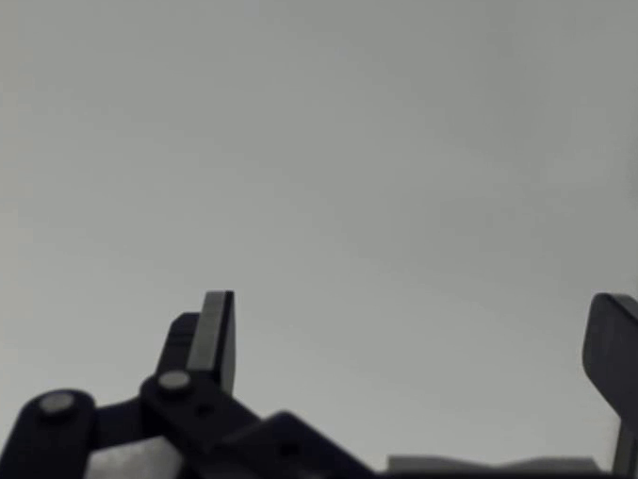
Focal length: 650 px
| estimated depth of the surface at column 360, row 12 | 0.41 m |
| larger camera distance the surface at column 101, row 258 or the surface at column 138, row 452 | the surface at column 101, row 258 |
| sensor-to-surface at column 285, row 51 distance | 0.42 m |
